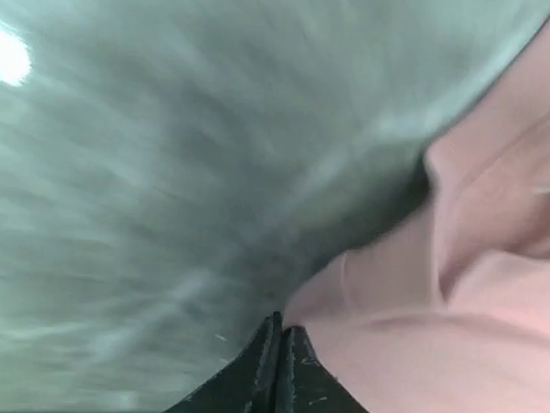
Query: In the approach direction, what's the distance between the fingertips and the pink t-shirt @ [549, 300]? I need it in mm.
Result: 38 mm.
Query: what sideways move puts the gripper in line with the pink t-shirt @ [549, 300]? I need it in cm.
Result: 10.0 cm to the right.
